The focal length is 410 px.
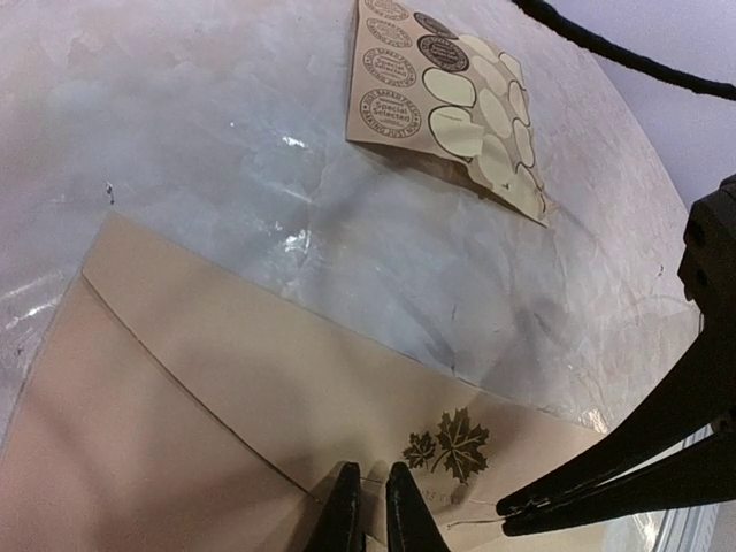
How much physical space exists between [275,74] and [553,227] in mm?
149

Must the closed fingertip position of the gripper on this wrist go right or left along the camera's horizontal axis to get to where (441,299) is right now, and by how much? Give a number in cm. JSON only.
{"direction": "right", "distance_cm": 2.3}

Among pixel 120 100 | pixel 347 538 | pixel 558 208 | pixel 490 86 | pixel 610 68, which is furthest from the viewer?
pixel 610 68

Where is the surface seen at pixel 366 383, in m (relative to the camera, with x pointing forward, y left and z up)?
(0.109, 0.001, -0.029)

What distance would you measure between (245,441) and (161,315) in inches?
1.40

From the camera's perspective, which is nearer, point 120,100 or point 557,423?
point 120,100

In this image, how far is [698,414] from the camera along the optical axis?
0.06 metres

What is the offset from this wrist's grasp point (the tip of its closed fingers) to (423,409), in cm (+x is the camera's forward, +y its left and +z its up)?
(2.1, -1.5, 1.1)

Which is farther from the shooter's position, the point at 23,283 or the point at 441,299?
the point at 441,299

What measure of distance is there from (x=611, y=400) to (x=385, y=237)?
147 mm

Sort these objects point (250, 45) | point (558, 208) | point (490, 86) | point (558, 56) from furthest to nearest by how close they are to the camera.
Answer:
point (558, 56)
point (558, 208)
point (490, 86)
point (250, 45)

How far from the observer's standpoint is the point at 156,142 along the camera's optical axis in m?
0.10

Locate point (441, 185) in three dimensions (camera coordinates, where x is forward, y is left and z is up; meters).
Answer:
(0.154, -0.028, 0.035)

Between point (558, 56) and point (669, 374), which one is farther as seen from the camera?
point (558, 56)

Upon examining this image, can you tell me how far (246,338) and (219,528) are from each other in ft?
0.15

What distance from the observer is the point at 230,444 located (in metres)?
0.09

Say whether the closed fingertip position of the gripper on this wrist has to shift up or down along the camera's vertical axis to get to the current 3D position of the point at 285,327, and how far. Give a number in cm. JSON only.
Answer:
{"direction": "up", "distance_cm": 3.8}

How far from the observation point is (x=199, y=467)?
0.264ft

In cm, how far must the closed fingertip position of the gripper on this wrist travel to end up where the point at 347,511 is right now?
2.4

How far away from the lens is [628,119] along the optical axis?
1.275 ft

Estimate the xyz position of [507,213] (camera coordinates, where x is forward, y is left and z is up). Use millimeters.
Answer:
(172, -61, 28)

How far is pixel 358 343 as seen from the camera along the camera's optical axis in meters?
0.11

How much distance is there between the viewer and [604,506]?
6.5 cm

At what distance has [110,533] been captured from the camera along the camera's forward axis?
0.212 feet

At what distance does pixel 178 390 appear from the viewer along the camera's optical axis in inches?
3.32

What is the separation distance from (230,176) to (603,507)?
0.12 meters

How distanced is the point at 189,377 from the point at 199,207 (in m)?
0.04
